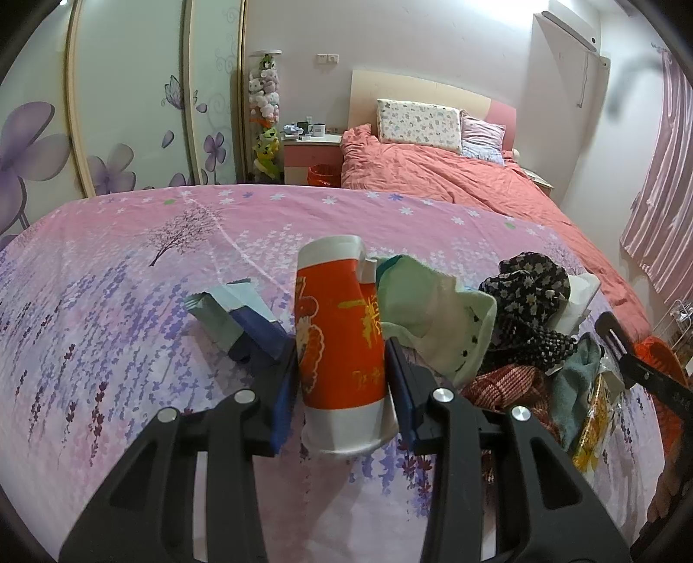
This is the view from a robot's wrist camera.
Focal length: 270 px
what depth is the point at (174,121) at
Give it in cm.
98.5

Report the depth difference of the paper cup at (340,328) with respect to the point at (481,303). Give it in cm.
-5.4

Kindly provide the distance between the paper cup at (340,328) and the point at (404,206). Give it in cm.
32.2

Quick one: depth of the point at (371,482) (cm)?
12.0

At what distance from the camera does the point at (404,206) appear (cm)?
37.7

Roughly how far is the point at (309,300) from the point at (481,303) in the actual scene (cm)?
10.9

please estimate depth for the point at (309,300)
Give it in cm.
10.2

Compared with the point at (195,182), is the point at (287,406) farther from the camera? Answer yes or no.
no

